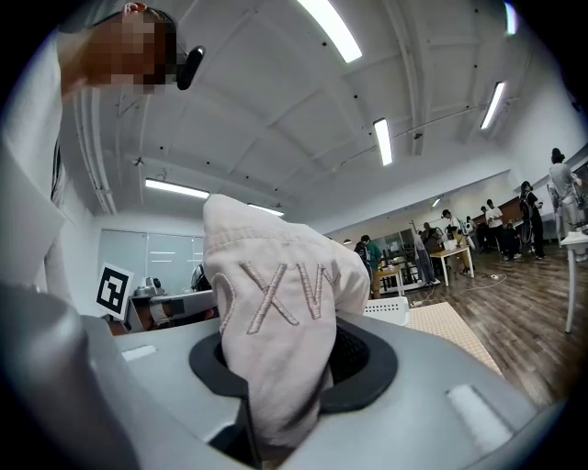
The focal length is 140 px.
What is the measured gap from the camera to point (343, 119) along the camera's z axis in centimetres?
210.9

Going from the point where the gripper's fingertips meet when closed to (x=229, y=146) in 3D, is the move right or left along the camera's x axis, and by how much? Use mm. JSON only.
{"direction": "left", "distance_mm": 1275}

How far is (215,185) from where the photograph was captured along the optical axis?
315.4cm

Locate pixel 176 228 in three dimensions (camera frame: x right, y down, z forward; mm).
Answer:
(-2823, -219, 2757)

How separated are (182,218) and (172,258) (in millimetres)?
1046

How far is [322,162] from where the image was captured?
127.73 inches

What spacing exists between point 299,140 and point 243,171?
4.887ft

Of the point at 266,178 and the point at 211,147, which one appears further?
the point at 266,178

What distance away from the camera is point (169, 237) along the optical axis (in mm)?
2550

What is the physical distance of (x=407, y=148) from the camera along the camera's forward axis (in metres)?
2.54

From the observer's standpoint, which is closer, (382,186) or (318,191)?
(382,186)

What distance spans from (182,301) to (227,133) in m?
2.91

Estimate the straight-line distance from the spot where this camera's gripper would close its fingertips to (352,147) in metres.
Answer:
3.73

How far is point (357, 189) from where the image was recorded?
11.955 ft

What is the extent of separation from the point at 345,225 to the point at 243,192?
10.016ft

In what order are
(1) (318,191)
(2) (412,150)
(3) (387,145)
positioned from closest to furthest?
(3) (387,145) < (2) (412,150) < (1) (318,191)

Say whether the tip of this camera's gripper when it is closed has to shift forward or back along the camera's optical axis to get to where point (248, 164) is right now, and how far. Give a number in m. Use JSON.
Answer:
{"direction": "forward", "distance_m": 2.799}

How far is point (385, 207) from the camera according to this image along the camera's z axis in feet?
10.44

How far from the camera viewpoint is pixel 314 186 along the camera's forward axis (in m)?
4.25

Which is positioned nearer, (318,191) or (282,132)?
(282,132)

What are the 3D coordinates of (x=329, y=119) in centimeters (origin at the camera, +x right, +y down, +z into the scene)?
(65.9, -220.8, 211.1)

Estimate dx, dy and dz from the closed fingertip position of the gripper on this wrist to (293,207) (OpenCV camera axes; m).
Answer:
(-0.020, -1.170, 4.954)

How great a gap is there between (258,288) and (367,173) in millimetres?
4368

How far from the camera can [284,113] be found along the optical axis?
74.76 inches

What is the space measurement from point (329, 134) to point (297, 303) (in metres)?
3.29

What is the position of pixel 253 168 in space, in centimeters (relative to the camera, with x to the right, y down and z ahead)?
(-98.6, -165.1, 306.0)

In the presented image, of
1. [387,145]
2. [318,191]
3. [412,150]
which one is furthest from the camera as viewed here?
[318,191]
